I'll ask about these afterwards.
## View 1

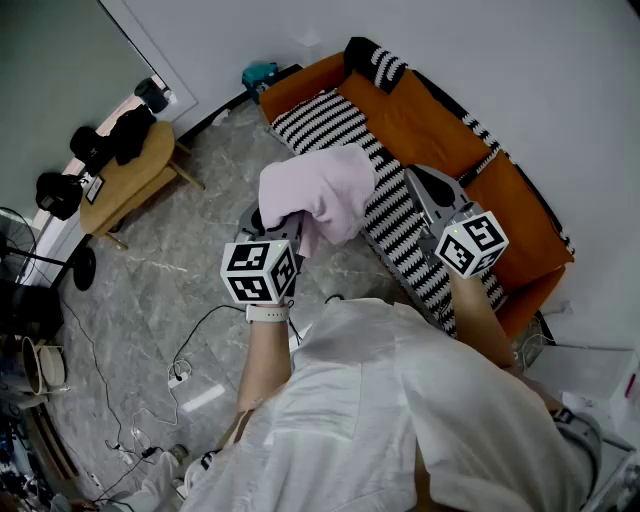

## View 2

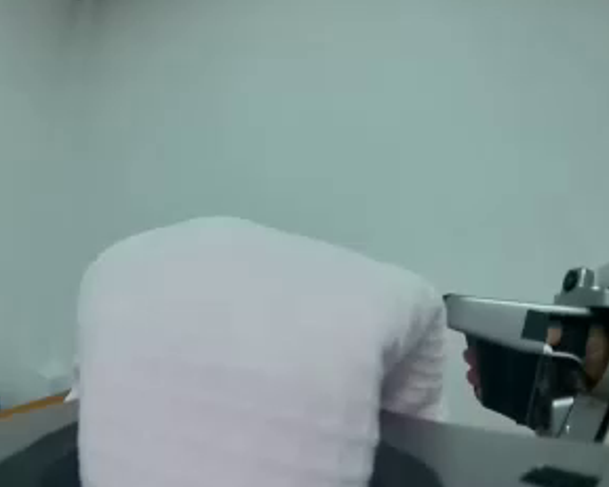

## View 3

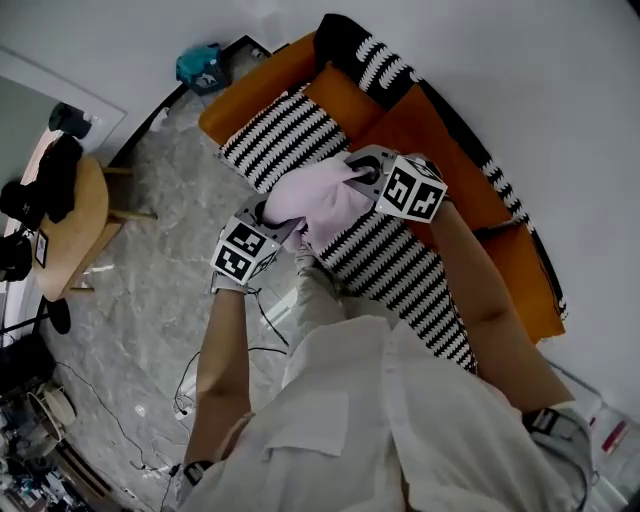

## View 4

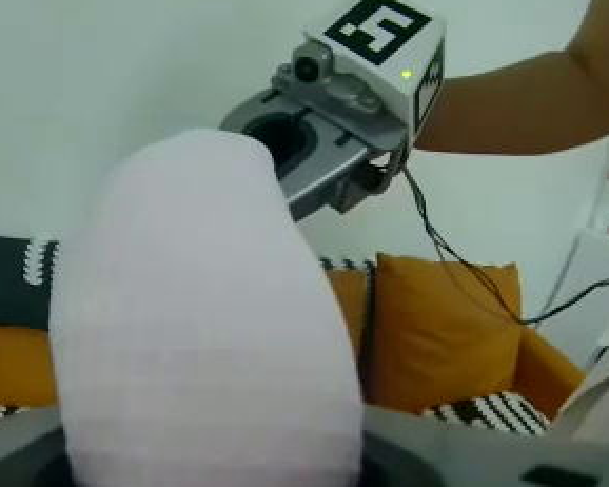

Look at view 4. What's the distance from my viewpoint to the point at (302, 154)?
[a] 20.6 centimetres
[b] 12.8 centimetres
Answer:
[a]
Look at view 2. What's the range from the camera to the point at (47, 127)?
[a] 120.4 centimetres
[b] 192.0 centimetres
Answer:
[a]
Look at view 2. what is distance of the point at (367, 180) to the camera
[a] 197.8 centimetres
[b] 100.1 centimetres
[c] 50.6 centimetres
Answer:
[b]
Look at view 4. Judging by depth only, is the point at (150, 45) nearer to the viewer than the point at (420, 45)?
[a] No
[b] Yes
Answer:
[a]
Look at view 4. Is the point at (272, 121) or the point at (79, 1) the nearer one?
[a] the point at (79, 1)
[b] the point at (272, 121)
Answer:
[b]
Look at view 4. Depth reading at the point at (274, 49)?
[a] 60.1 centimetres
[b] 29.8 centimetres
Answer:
[a]
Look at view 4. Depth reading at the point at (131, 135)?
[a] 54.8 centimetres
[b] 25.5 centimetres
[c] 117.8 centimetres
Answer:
[a]
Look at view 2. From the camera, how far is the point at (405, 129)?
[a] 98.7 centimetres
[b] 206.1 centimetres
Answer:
[a]
